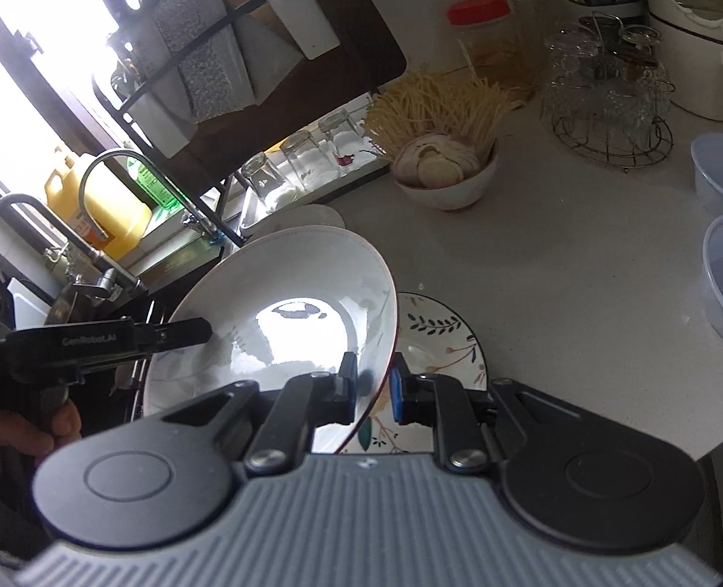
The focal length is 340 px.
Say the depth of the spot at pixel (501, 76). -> About 385 millimeters
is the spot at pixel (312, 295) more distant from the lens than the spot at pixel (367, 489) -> Yes
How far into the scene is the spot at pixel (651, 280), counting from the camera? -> About 217 millimeters
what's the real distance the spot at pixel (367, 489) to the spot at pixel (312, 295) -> About 158 millimeters
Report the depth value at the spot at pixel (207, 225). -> About 566 millimeters
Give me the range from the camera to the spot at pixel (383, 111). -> About 325 millimeters
